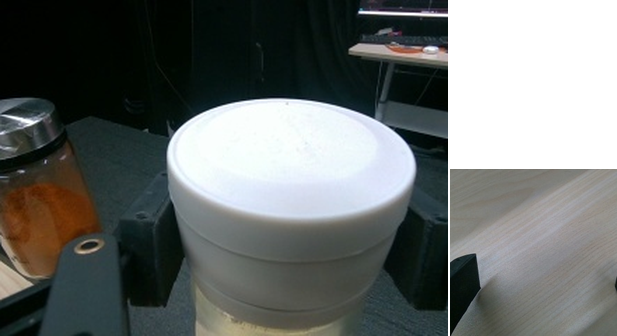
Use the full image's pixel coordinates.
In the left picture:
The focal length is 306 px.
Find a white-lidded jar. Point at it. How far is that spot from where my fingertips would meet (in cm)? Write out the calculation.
Where the fingertips would meet: pixel (274, 185), depth ≈ 11.2 cm
White-lidded jar: pixel (290, 203), depth ≈ 5.9 cm
Ahead = object depth − fingertip depth = 5.9 − 11.2 = -5.3 cm
Right of the fingertips ≈ -0.1 cm
Down from the fingertips ≈ 0.0 cm
Distance = √(ahead² + right² + down²) = √((-5.3)² + (-0.1)² + 0.0²) = 5.3 cm
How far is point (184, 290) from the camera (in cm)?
19.8
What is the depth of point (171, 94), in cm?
173.3
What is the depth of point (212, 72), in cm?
170.4
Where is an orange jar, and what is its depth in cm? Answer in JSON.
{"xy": [20, 189], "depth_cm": 16.2}
